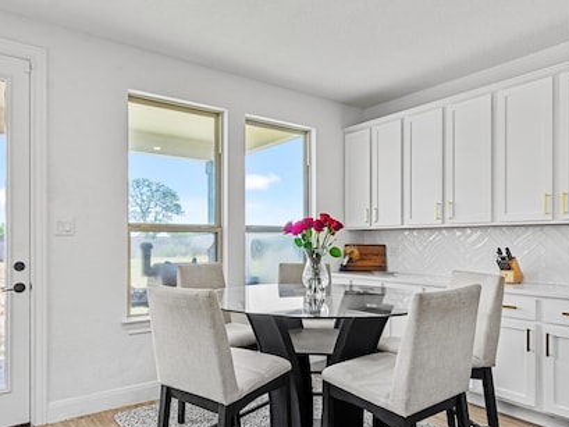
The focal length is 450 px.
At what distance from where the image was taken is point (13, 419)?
8.85ft

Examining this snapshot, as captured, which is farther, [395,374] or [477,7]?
[477,7]

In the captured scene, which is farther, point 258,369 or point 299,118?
point 299,118

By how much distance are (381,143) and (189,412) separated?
9.61ft

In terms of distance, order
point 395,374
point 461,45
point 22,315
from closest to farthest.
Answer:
point 395,374 → point 22,315 → point 461,45

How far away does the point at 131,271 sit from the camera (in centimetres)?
335

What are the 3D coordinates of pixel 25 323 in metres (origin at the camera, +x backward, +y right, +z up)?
(-2.76, -1.65, -0.70)

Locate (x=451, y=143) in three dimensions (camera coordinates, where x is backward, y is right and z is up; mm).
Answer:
(-3875, 1366, 569)

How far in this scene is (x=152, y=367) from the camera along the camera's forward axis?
131 inches

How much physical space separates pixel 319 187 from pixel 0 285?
290 centimetres

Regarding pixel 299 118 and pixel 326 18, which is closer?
pixel 326 18

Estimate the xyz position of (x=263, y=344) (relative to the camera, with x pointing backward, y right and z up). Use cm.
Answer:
(-238, -12, -69)

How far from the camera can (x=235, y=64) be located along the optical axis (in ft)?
12.2

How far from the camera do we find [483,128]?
3.66 m

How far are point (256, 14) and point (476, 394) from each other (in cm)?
303

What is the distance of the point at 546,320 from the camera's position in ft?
9.69

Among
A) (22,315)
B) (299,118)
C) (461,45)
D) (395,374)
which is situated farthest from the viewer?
(299,118)

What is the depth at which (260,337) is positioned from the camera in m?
2.37

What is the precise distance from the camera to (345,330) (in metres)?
2.14

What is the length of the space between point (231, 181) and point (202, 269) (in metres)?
0.90

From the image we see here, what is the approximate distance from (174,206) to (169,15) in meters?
1.41

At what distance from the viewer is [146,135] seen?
3511 millimetres

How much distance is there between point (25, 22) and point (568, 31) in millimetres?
3576
